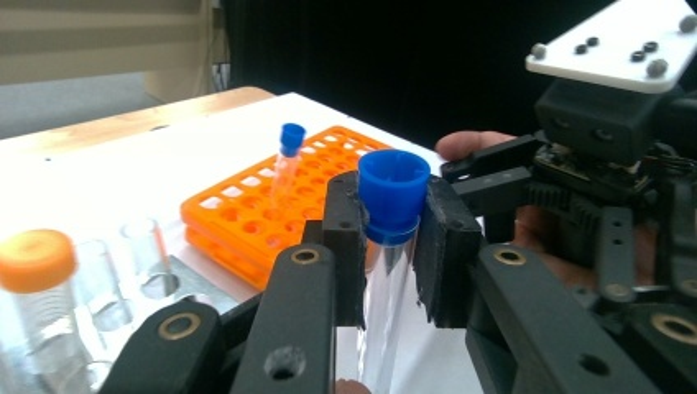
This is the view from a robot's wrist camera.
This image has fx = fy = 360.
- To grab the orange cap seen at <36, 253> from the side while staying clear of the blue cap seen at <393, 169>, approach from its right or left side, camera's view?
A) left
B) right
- A) left
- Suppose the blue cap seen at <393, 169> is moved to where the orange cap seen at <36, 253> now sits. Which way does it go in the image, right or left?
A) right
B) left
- B) left
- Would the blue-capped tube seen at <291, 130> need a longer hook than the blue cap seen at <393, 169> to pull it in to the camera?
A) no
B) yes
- B) yes
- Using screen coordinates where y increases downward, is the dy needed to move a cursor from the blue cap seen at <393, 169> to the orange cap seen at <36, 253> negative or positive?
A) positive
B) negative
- A) positive
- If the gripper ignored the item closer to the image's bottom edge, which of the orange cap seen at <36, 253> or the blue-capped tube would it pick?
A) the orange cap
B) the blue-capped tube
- B) the blue-capped tube
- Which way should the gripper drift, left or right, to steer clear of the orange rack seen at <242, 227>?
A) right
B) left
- A) right
